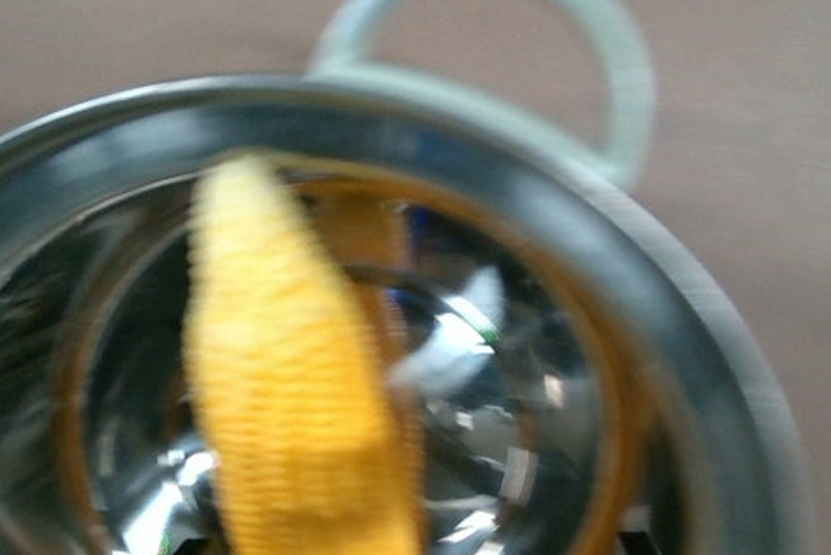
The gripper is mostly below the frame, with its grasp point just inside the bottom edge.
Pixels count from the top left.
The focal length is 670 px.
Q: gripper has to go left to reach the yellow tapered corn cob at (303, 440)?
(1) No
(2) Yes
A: 2
